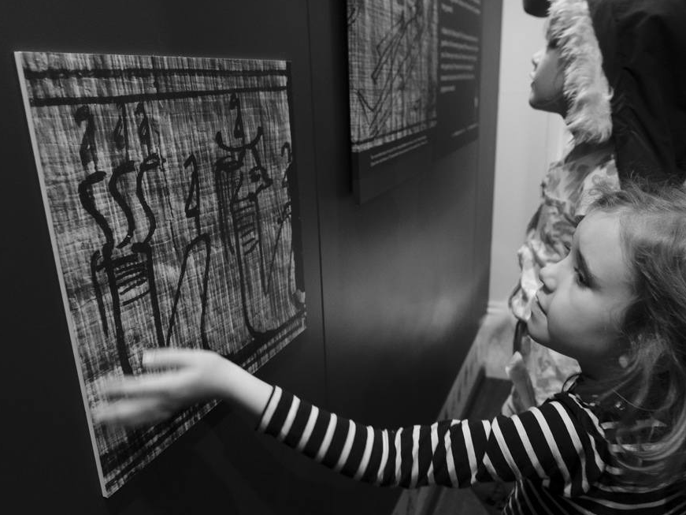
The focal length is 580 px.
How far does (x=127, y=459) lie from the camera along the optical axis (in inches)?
24.7

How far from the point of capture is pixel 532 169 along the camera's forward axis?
9.47 feet

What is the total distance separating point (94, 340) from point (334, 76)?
2.12ft

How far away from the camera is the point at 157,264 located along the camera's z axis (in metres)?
0.63

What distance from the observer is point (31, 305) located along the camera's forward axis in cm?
51

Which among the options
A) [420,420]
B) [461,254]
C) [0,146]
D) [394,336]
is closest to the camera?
[0,146]

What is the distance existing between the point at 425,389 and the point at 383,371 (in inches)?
18.7

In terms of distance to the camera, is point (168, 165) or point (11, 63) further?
point (168, 165)

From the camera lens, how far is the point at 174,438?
70 centimetres

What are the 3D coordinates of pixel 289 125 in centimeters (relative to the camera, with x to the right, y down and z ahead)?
(-8, -20, 86)

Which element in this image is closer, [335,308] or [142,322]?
[142,322]

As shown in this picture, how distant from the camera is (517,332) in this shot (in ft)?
5.42

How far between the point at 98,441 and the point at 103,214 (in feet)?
0.75

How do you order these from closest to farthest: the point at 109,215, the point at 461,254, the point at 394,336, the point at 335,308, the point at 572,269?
the point at 109,215, the point at 572,269, the point at 335,308, the point at 394,336, the point at 461,254

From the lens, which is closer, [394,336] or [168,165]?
[168,165]

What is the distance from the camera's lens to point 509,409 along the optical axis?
5.81 ft

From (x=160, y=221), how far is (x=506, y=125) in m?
2.55

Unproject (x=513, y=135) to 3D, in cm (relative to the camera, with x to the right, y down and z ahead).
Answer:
(84, -61, 289)

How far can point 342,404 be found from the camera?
1.22 metres

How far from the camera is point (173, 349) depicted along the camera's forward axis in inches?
26.2

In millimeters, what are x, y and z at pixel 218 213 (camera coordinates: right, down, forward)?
(-154, -55, 719)

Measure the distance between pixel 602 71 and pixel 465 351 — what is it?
150cm

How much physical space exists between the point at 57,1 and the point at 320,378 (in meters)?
0.78
